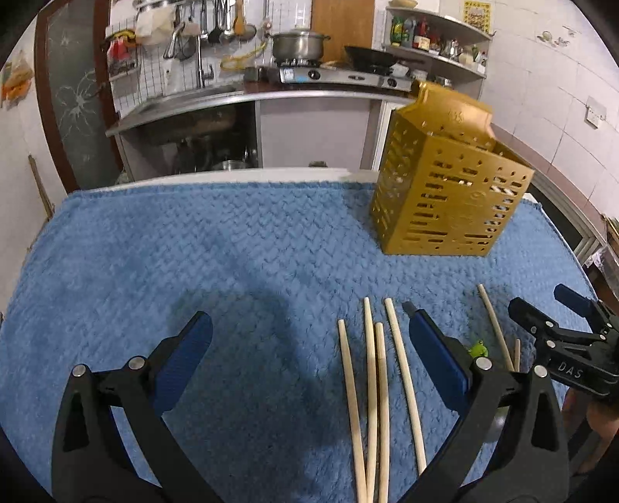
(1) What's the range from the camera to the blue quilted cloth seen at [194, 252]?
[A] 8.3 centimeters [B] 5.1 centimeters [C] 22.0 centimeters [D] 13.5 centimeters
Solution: [C]
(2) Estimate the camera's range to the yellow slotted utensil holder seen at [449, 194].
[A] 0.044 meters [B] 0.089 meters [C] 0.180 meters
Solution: [C]
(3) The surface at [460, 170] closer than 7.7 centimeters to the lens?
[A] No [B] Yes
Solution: [A]
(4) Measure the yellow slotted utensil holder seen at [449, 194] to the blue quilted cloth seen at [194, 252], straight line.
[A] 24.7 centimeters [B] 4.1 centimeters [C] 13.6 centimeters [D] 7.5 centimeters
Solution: [A]
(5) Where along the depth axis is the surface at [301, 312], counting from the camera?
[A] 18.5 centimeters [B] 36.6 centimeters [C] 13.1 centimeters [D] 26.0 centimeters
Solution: [A]
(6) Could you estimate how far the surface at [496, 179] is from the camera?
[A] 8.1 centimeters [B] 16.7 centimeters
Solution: [B]
